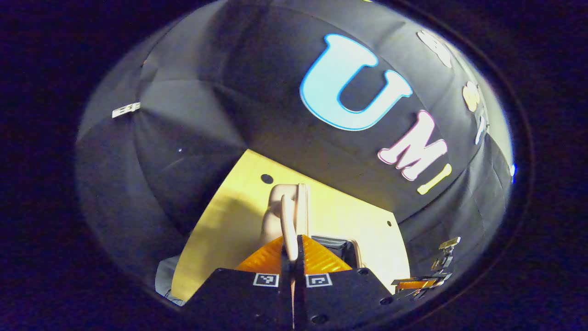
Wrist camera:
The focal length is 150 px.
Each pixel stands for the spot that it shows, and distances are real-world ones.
- How far would I have to move to get from the point at <197, 256> to the point at <400, 124> in a straight line? Roughly is fine. Use a full sentence.
- Measured in 3D, the distance from the point at <197, 256> to the point at <400, 124> is 0.71 m.
- Is the distance from the camera to the point at <374, 195> smaller than the distance from the camera to the point at <197, 256>? True or false?
- false
- Depth to the point at <382, 187>, please. Roughly is fine. Use a full sentence.
- The point at <382, 187> sits 0.65 m from the camera.
- Report the depth value at the point at <339, 124>. Roughly is fine. Use a full sentence.
- In this image, the depth of the point at <339, 124> is roughly 0.41 m.
- Say the depth of the point at <297, 164>. Roughly is fine. Use a full sentence.
- The distance between the lens and the point at <297, 164> is 0.62 m.
- Please determine how far apart the point at <382, 187> and the point at <364, 186> are. Roughly is fine. Use a full sentence.
- The actual distance between the point at <382, 187> and the point at <364, 186> is close to 0.10 m.
- What is the distance between the camera and the point at <400, 124>? Roughly is fine. Use a full sentence.
- Measured from the camera, the point at <400, 124> is 0.37 m away.
